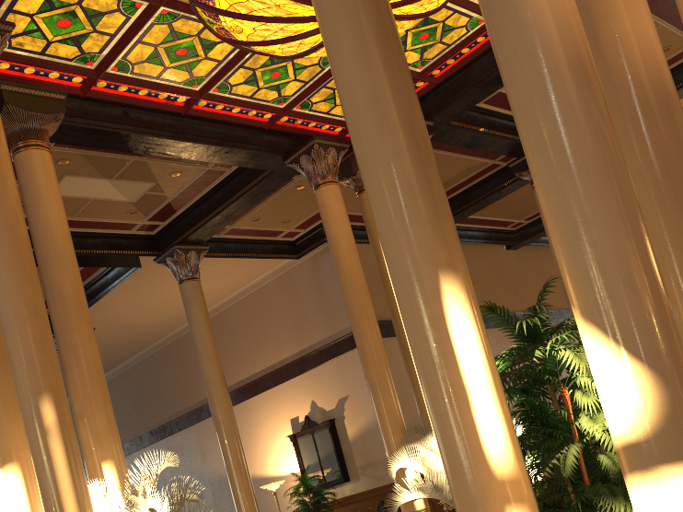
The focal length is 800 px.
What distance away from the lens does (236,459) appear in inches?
483

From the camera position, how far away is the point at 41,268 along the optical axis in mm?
7786

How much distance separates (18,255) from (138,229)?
6.37 meters

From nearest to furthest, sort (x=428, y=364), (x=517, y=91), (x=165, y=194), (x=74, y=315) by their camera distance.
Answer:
(x=517, y=91)
(x=428, y=364)
(x=74, y=315)
(x=165, y=194)

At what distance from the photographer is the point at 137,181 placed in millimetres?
11359

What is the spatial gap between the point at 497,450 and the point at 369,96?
1.68 meters

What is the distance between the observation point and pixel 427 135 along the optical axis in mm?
3779

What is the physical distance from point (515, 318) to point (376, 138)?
1.18 m

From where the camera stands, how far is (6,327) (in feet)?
21.0

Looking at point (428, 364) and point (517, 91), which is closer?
point (517, 91)

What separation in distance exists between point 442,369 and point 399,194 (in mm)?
799

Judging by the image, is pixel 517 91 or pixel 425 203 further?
pixel 425 203

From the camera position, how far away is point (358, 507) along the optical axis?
15.2 meters

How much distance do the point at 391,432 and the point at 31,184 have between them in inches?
195

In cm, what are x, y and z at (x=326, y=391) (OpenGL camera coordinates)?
(-28, -271, -1591)

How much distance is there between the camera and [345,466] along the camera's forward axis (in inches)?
608

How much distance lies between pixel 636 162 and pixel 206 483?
1675 cm

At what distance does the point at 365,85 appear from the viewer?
3.77m

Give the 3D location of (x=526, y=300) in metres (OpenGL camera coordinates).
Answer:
(4.42, -1.05, -19.00)

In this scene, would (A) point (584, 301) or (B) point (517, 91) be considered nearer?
(A) point (584, 301)

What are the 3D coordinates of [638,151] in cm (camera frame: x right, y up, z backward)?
(134, 47, -368)

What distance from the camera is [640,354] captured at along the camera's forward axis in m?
2.79

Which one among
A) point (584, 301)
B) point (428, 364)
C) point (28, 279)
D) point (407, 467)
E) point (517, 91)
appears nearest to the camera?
point (584, 301)
